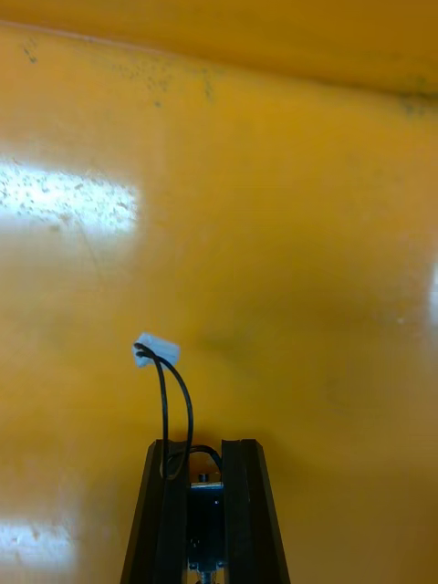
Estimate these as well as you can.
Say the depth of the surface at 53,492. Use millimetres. 107 millimetres
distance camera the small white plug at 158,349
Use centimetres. 10.8 centimetres
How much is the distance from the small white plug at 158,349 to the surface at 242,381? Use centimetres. 2.7 centimetres
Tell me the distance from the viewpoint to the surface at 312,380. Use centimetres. 11.0 centimetres
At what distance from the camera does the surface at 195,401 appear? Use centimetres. 10.9 centimetres
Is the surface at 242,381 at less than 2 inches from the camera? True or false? false
